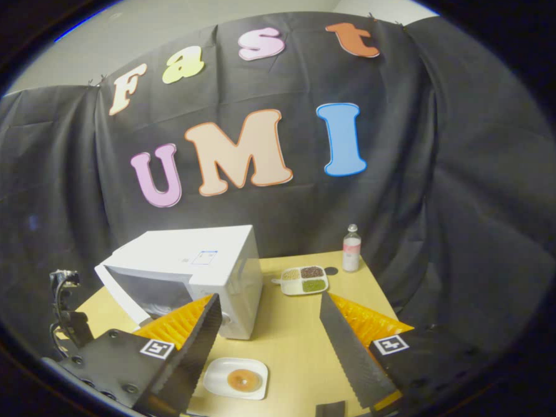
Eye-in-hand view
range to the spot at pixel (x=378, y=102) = 583 mm
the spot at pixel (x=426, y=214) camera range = 677 mm
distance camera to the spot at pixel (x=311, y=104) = 608 mm
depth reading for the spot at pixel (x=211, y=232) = 541 mm
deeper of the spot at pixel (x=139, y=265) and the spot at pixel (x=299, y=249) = the spot at pixel (x=299, y=249)
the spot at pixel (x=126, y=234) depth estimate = 810 mm
